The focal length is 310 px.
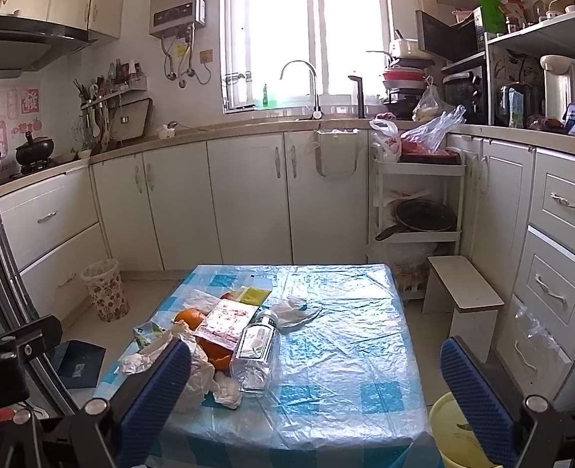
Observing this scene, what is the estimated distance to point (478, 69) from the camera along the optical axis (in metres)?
1.051

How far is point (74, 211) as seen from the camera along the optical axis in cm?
132.5

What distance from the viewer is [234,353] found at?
15.45 inches

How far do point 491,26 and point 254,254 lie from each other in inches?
63.19

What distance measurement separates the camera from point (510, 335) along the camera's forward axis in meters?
0.716

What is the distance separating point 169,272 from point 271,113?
1.117 meters

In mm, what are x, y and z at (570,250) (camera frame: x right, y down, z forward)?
(636, 23, 471)

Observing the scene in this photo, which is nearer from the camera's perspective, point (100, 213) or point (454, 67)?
point (454, 67)

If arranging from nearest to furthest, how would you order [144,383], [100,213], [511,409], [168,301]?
[511,409] → [144,383] → [168,301] → [100,213]

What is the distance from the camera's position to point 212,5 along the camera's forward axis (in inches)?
61.31

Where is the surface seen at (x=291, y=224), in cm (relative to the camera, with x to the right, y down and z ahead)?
(2.0, -4.3, 144.0)

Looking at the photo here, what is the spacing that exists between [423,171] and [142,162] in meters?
1.306

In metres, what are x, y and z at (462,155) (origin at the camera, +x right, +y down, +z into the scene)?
(0.682, -0.324, 1.039)

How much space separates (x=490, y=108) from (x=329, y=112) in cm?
95.8

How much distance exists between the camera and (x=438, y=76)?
1.468 meters

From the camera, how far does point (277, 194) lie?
55.14 inches

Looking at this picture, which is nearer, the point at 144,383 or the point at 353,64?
the point at 144,383

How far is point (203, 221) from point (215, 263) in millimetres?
231

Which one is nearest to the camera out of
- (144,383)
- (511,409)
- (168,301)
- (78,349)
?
(511,409)

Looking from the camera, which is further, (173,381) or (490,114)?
(490,114)

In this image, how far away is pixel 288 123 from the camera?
4.229 ft

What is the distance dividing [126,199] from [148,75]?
0.922 metres

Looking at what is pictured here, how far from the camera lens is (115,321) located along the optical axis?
1.285 meters
